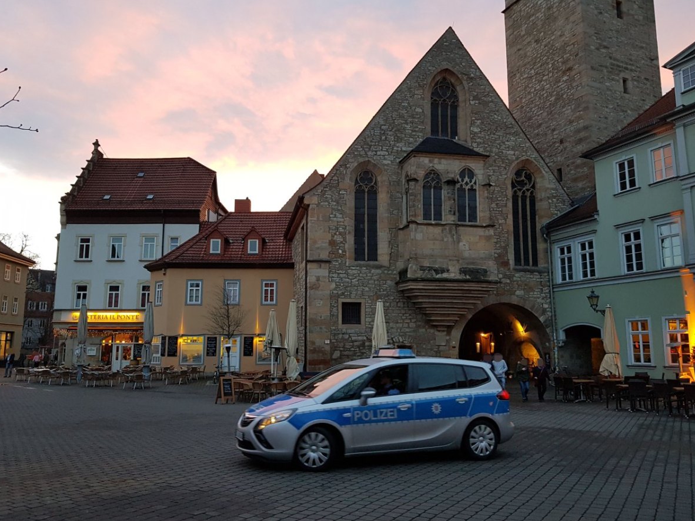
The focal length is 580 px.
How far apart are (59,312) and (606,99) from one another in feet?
115

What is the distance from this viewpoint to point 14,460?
29.4 feet

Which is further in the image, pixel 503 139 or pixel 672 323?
pixel 503 139

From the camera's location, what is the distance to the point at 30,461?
8896 millimetres

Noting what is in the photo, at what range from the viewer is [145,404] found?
58.3ft

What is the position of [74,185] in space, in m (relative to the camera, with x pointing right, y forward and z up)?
(-18.44, 39.47, 5.08)

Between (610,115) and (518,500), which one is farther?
(610,115)

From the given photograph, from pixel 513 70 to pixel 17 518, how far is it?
35701 millimetres

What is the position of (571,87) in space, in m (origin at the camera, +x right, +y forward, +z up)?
(11.95, 31.12, 9.24)

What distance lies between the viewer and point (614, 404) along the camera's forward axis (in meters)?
18.1

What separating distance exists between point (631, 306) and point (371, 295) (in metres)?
9.91

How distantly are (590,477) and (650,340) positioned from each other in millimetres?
15318

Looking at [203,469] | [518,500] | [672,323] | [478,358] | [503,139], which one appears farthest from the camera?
[478,358]

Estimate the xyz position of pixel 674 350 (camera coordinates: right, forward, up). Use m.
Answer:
(11.36, 20.29, -3.13)

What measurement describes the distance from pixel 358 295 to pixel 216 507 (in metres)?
17.8

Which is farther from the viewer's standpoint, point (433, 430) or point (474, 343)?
point (474, 343)

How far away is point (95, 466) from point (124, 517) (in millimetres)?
3049

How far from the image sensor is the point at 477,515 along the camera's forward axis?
6097mm

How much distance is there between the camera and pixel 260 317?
108ft

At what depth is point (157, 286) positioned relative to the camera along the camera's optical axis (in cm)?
3388

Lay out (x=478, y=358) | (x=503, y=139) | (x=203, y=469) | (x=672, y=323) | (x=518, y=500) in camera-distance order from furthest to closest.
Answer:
(x=478, y=358), (x=503, y=139), (x=672, y=323), (x=203, y=469), (x=518, y=500)

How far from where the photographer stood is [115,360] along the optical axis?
3659cm

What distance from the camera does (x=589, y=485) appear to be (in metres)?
7.47
